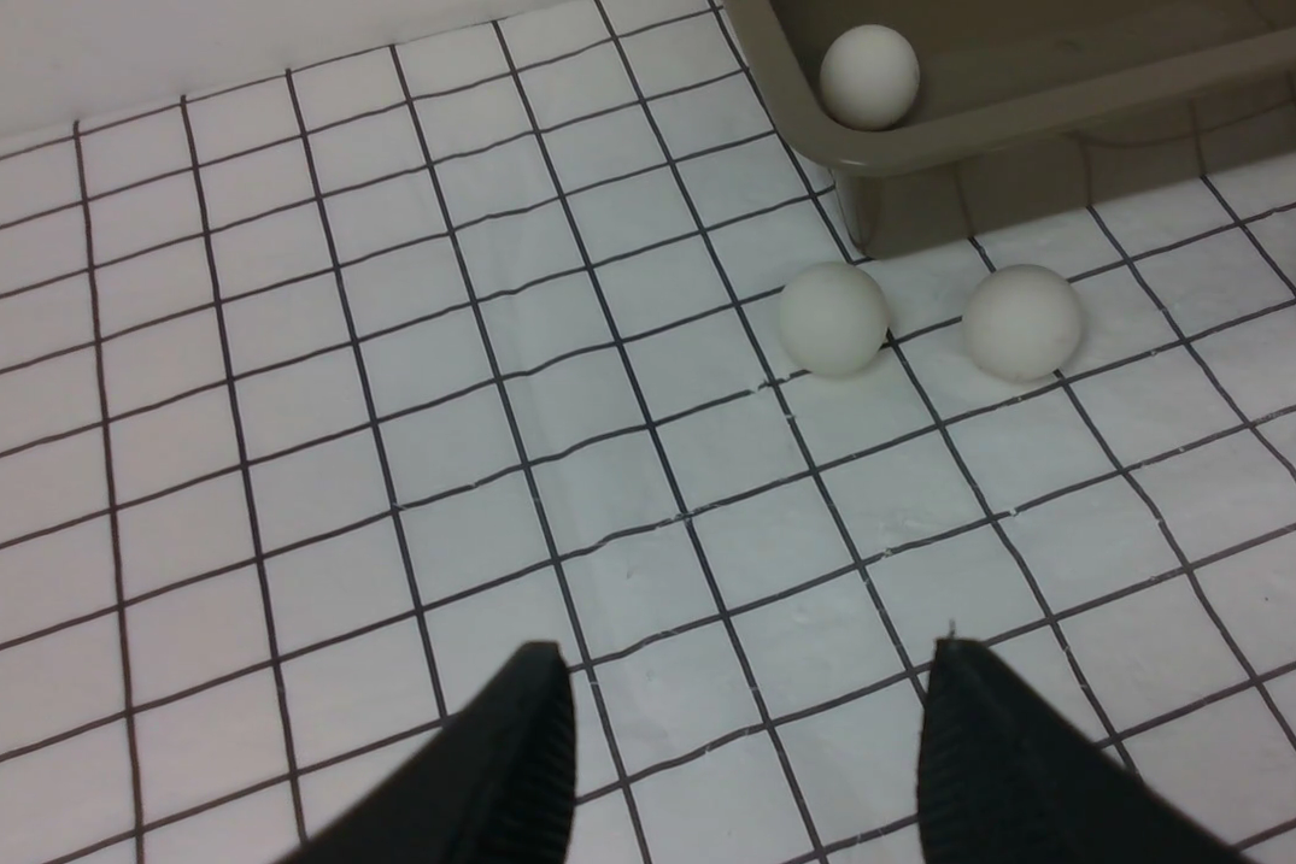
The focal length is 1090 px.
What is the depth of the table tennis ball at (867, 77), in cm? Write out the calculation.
Physical size ~ 4.0 cm
Edge pixels: (820, 77), (919, 77)
Apparent size = 919 - 820 = 99 px
Distance from the camera = focal length * physical size / apparent size = 1090 * 4.0 / 99 = 44.0 cm
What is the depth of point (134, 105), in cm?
49.9
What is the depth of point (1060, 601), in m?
0.35
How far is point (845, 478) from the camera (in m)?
0.38
